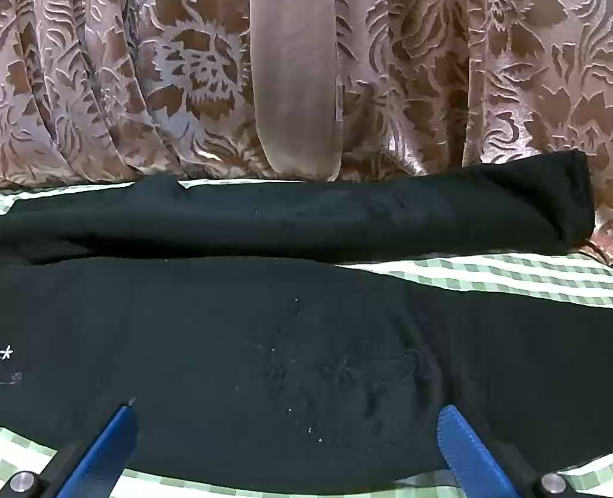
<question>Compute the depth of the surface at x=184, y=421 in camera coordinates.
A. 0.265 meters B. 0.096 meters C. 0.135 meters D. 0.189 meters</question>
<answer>D. 0.189 meters</answer>
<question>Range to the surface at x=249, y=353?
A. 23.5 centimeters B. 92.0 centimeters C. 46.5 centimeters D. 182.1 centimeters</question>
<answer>A. 23.5 centimeters</answer>
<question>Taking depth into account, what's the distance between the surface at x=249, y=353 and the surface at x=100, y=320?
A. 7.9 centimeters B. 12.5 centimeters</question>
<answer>B. 12.5 centimeters</answer>
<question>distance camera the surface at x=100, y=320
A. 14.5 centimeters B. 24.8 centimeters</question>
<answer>B. 24.8 centimeters</answer>
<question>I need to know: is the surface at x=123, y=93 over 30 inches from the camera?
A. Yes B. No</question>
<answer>B. No</answer>
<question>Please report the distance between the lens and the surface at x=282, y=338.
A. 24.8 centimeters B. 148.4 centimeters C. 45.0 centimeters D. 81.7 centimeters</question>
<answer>A. 24.8 centimeters</answer>
